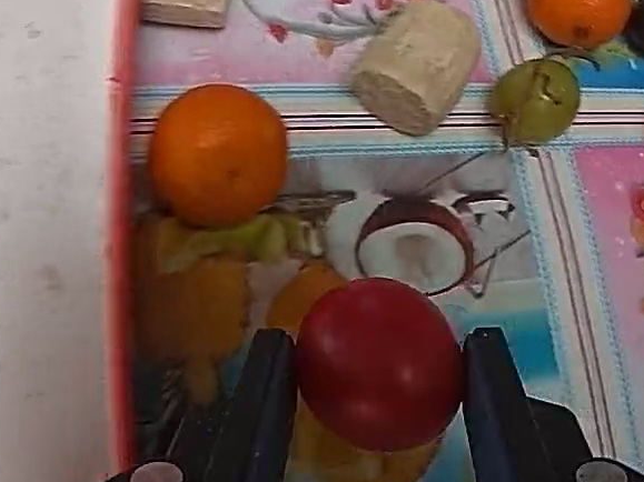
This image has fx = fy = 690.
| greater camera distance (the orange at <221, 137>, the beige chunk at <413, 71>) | The beige chunk. |
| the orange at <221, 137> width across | 3.3 cm. |
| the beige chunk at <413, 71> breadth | 2.8 cm. |
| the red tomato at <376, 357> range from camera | 11.0 cm. |
